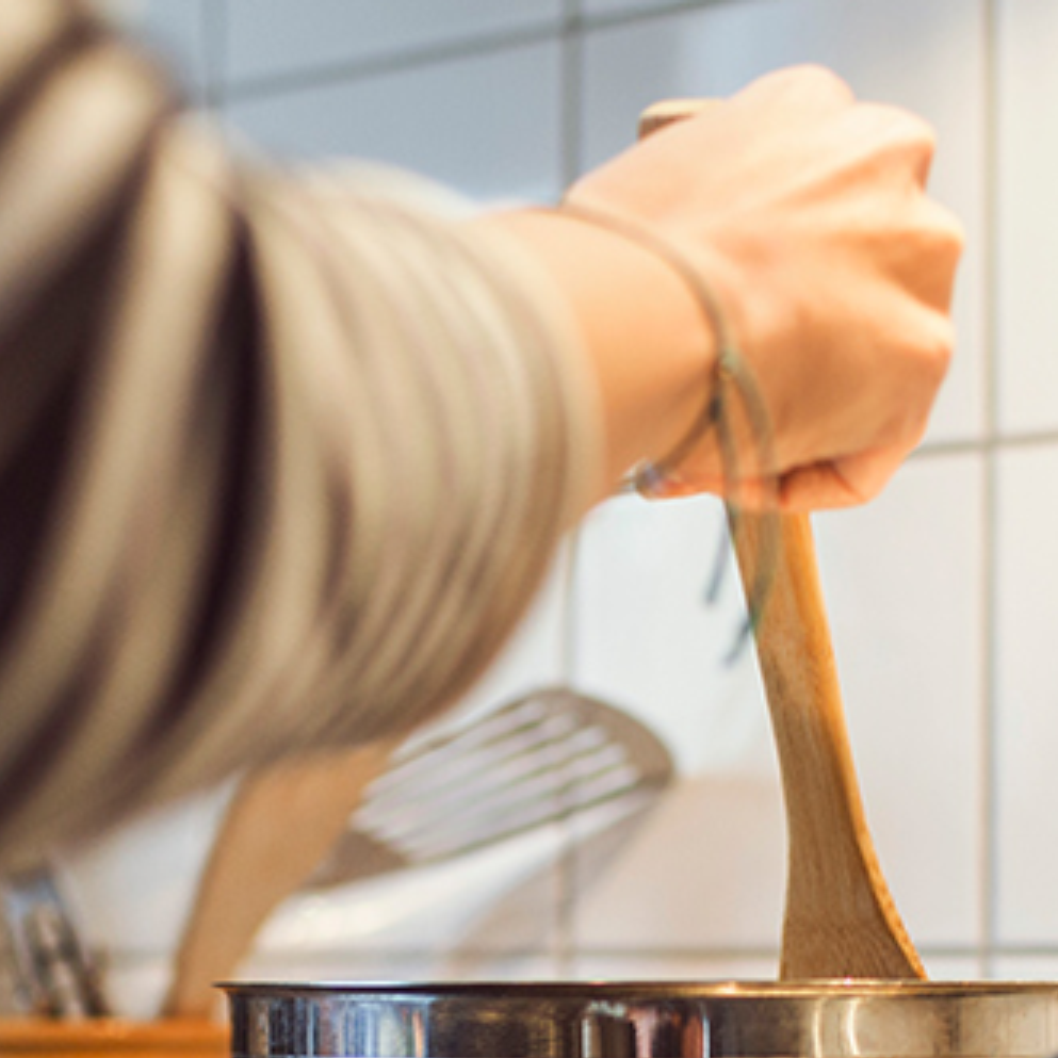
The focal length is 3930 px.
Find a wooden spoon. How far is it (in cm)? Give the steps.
Position in the image: (810, 746)
Opposite edges: (676, 100), (855, 976)
Size in pixels = √((855 − 676)² + (976 − 100)²) = 894 px
Physical size ≈ 21.1 cm
Distance from the camera = focal length × physical size ÷ size in pixels = 3930 × 21.1 ÷ 894 = 92.8 cm
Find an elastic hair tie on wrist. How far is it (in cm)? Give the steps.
Position in the image: (717, 372)
Opposite edges: (628, 215), (739, 481)
Size in pixels = √((739 − 628)² + (481 − 215)²) = 288 px
Physical size ≈ 5.0 cm
Distance from the camera = focal length × physical size ÷ size in pixels = 3930 × 5.0 ÷ 288 = 68.2 cm
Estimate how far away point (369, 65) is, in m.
1.30
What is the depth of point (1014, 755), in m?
1.14
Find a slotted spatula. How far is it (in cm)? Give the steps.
Position in the image: (497, 784)
Opposite edges: (308, 877), (650, 727)
Size in pixels = √((650 − 308)² + (877 − 727)²) = 373 px
Physical size ≈ 11.7 cm
Distance from the camera = focal length × physical size ÷ size in pixels = 3930 × 11.7 ÷ 373 = 123.3 cm
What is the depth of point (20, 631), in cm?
54.4
